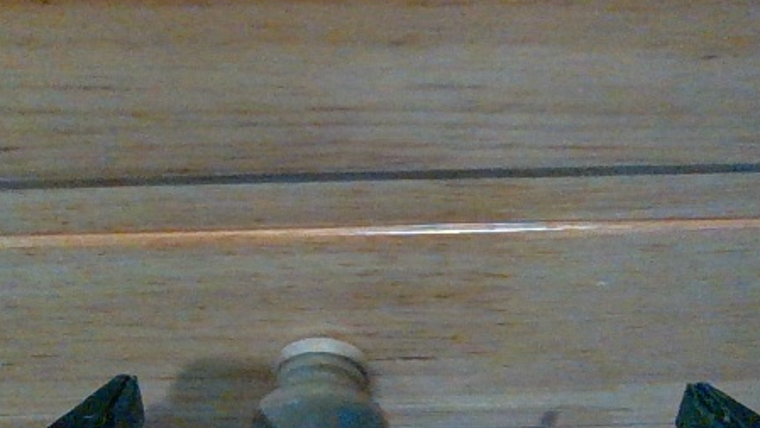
<question>how far do my fingers have to go to hit the round knob, each way</question>
<answer>left 0.014 m, down 0.011 m, forward 0.011 m</answer>
